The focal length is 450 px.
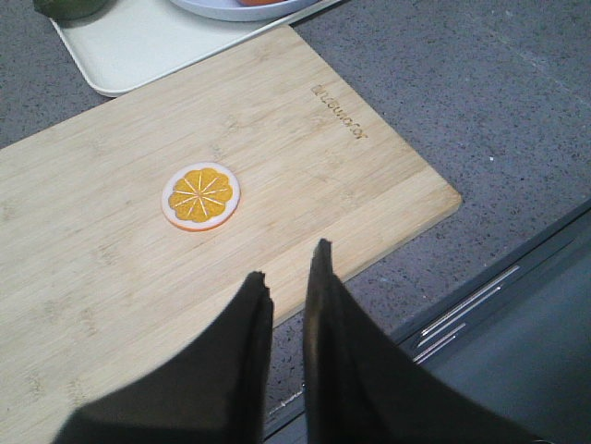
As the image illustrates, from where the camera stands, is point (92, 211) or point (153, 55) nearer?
point (92, 211)

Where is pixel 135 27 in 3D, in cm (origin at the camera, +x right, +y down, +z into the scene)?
(-16.3, -17.6, 46.1)

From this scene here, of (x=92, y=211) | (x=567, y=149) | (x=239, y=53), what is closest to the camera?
(x=92, y=211)

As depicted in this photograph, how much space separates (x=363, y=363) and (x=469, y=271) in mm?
256

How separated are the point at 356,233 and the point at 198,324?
0.402 feet

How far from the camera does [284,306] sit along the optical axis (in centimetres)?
29.3

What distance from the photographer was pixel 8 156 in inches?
14.17

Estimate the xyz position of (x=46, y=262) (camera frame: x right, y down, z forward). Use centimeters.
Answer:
(-17.0, 4.1, 31.1)

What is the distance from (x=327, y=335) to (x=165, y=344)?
21.2cm

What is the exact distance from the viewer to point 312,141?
14.31 inches

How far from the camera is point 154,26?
46.1 cm

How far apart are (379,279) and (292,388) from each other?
0.09m

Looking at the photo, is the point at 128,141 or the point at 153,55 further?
the point at 153,55

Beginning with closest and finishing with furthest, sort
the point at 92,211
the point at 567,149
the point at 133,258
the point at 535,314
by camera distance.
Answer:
the point at 133,258 < the point at 92,211 < the point at 567,149 < the point at 535,314

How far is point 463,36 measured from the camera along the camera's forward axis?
43.2 centimetres

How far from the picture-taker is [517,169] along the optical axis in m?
0.35

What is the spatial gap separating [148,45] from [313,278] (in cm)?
39.3

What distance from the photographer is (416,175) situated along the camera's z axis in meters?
0.34

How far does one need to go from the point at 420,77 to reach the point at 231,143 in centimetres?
17.9

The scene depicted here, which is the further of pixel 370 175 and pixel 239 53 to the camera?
pixel 239 53

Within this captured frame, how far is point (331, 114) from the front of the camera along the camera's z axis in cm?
37.9

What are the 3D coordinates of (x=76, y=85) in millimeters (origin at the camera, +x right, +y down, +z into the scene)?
(-204, -107, 423)

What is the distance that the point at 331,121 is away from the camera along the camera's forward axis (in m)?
0.37
